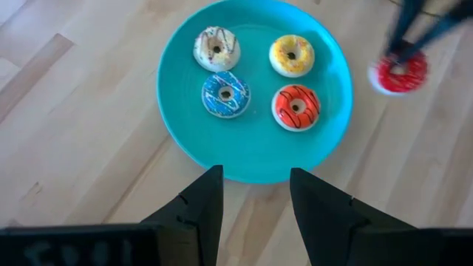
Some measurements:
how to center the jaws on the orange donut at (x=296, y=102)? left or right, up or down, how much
4.9 cm right, 0.3 cm up.

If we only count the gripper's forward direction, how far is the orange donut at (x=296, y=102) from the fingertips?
14.7 cm.

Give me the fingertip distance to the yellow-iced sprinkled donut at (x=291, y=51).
19.4 cm.

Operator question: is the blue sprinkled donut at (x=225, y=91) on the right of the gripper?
No.

